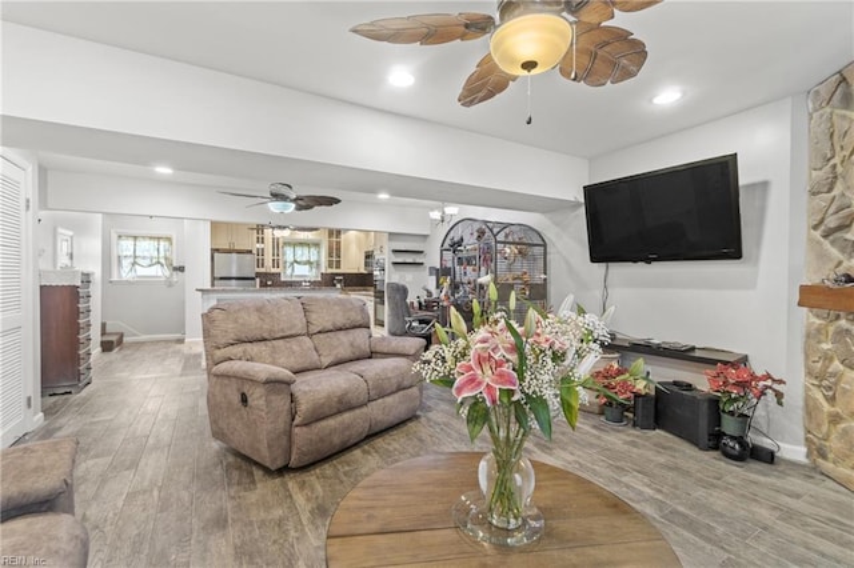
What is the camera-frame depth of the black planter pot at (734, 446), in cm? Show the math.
Opposite edges: (719, 448), (749, 448)
True size across the line of sight ≈ 21.8 cm
Apparent size = 749 − 719 = 30 px
Focal length ≈ 380 px
Depth = focal length × true size / apparent size = 380 × 21.8 / 30 = 276.1 cm
